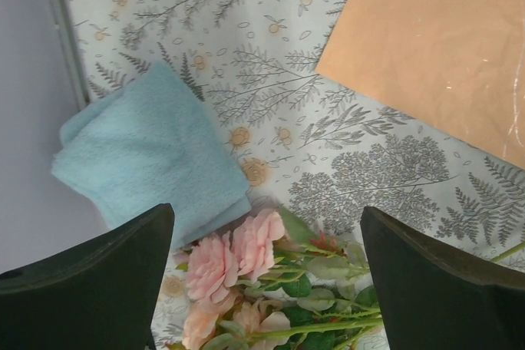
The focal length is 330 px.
Estimate the bouquet's position minus the fingertip point, component-wise along the camera axes x forward, y right, z up, in centimetres.
=> (15.2, -0.7, -6.5)
